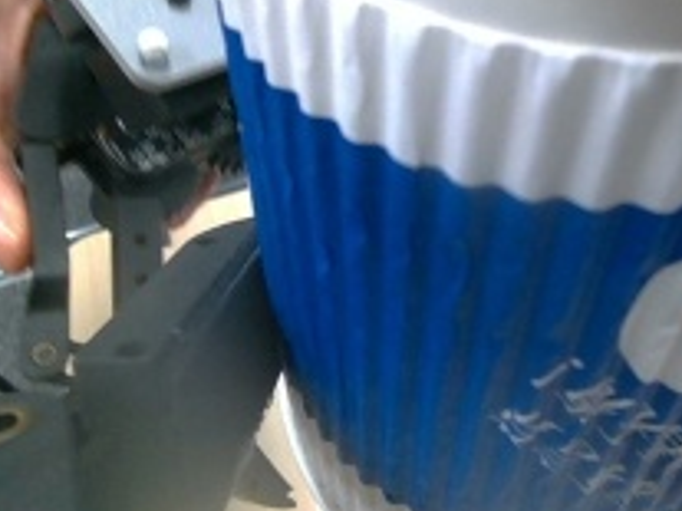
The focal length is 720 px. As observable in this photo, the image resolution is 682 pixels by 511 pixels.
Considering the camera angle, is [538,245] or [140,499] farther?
[140,499]

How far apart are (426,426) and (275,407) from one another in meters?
0.43

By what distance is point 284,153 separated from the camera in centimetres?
5.6

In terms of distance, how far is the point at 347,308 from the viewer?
6.2 cm

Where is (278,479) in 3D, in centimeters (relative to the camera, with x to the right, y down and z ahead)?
(-1.5, 5.6, 18.8)

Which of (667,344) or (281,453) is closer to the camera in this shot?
(667,344)

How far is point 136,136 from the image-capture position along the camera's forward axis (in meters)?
0.19

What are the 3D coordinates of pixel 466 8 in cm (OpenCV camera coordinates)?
(0.7, -1.4, 4.0)

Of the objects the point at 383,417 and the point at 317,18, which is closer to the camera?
the point at 317,18

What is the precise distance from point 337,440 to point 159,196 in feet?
0.43

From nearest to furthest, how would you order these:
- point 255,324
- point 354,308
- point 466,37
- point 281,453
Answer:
point 466,37 → point 354,308 → point 255,324 → point 281,453

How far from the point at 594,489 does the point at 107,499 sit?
4.5 cm

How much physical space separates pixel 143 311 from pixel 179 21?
0.293 ft

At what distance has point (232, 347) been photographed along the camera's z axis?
0.08 metres

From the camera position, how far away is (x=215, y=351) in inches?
2.97

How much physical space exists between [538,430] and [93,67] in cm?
15.1

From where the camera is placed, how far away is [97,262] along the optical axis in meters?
0.59

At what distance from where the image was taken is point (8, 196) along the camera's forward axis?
0.19 metres

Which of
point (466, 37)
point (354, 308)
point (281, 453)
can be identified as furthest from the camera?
point (281, 453)

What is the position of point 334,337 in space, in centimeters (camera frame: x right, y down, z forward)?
(0.0, 0.7, 6.6)

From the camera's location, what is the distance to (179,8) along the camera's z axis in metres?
0.15

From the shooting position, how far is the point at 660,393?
5.7 centimetres
